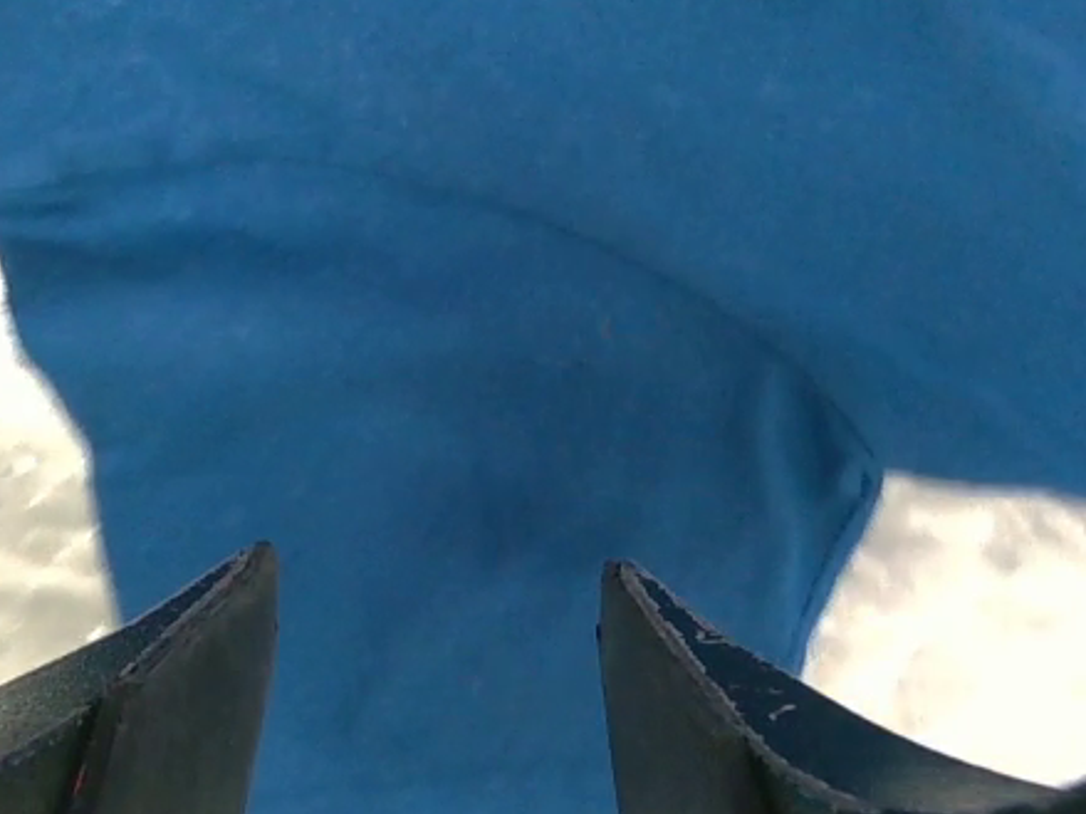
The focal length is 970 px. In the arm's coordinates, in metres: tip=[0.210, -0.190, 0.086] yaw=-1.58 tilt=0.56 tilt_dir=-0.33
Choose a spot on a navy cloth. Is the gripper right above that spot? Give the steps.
Navy cloth: pixel (481, 233)
Where the gripper would land: (388, 432)
Error right in the picture ≈ 0.021 m
Error up in the picture ≈ 0.043 m
Picture right, in the arm's axes = (cos(yaw), sin(yaw)) = (cos(-1.58), sin(-1.58)) = (-0.009, -1.000)
Picture up, in the arm's axes = (-sin(yaw), cos(yaw)) = (1.000, -0.009)
Move = error right * picture right + error up * picture up = 0.021 * (-0.009, -1.000) + 0.043 * (1.000, -0.009) = (0.043, -0.021) m
Target = tip + move = (0.210, -0.190) + (0.043, -0.021) = (0.253, -0.211) m
Length of the move = sqrt(0.043^2 + (-0.021)^2) = 0.048 m
Lined up (within 0.02 m)? 0.048 >= 0.02, so no
